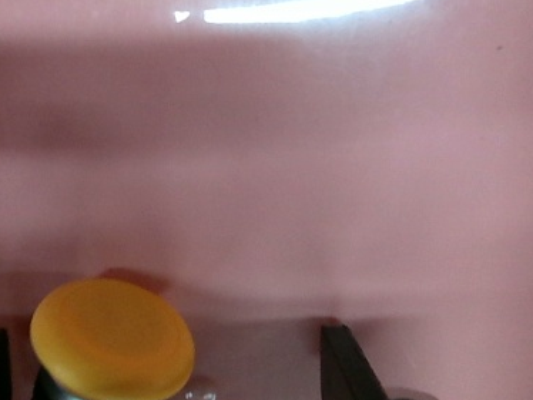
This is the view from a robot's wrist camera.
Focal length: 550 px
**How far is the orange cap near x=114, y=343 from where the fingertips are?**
about 3.9 cm

